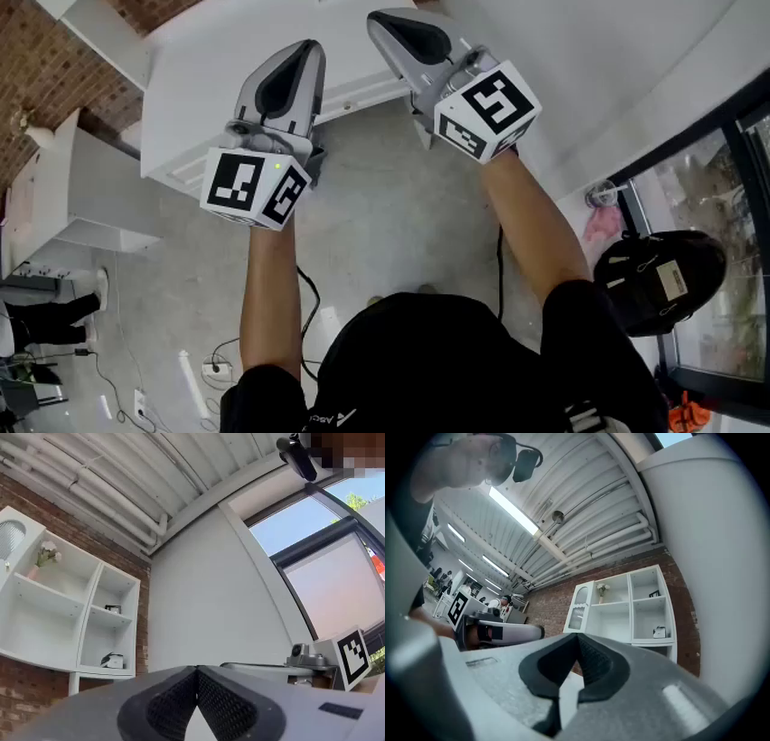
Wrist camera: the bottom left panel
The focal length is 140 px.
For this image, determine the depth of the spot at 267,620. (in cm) about 68.2cm
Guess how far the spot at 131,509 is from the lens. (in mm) about 1196mm
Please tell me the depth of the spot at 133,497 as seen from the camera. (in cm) about 145.9cm
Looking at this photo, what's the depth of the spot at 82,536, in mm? about 1142mm
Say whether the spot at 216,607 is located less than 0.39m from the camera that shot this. no
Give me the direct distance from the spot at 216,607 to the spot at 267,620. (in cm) about 35.5cm
